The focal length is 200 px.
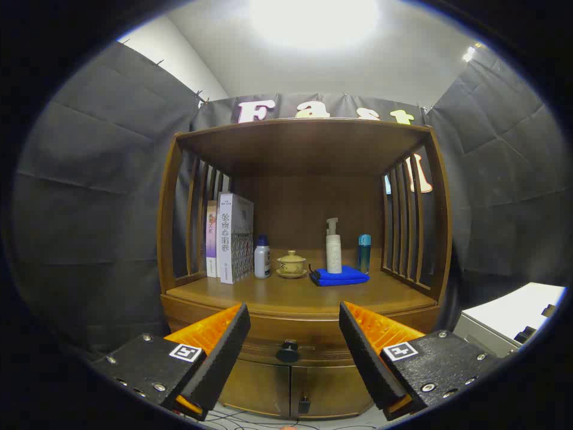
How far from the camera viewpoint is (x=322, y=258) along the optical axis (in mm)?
618

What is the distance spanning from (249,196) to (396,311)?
0.592 meters

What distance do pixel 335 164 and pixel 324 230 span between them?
0.245 meters

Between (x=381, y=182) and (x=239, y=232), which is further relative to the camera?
(x=381, y=182)

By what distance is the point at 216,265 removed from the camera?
0.488 m

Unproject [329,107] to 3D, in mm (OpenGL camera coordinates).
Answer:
(263, 786, -1047)

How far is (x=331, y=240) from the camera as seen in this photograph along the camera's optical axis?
0.543 metres

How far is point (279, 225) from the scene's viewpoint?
65.3 centimetres

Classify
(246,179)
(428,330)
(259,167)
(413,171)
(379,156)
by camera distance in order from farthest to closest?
(246,179) → (259,167) → (379,156) → (413,171) → (428,330)

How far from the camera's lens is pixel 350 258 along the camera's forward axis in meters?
0.605

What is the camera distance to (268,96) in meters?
1.116

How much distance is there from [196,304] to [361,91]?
1.725 m

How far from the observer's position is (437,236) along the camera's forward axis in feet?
0.906

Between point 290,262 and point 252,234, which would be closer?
point 290,262

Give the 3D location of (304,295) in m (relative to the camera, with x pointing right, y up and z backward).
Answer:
(0.037, -0.191, -0.373)

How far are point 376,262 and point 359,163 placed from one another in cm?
36.9

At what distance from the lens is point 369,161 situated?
0.487 m

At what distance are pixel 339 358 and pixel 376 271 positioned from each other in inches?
15.08

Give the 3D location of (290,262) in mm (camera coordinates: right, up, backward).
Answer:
(11, -144, -503)

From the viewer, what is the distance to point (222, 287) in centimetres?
40.5

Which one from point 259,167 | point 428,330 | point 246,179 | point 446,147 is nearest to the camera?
point 428,330

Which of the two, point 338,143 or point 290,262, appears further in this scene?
point 290,262

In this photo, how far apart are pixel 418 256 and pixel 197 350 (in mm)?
434
